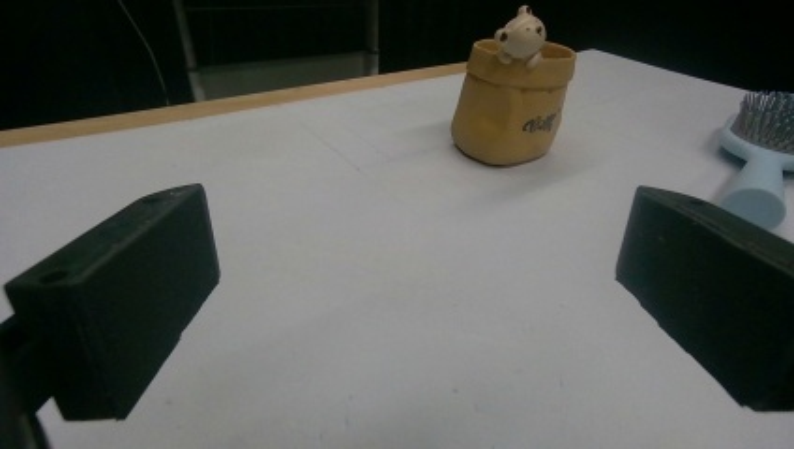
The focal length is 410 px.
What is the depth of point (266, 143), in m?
0.32
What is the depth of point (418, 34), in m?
2.31
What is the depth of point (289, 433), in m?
0.14
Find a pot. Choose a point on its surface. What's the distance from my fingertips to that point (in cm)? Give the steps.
Where the fingertips would meet: pixel (415, 207), depth ≈ 10.8 cm
Pot: pixel (510, 103), depth ≈ 28.0 cm
Forward = object depth - fingertip depth = 28.0 - 10.8 = 17.2 cm
Right of the fingertips ≈ 7.3 cm
Down from the fingertips ≈ -7.9 cm
Straight-line distance = sqrt(forward^2 + right^2 + down^2) = sqrt(17.2^2 + 7.3^2 + (-7.9)^2) = 20.3 cm
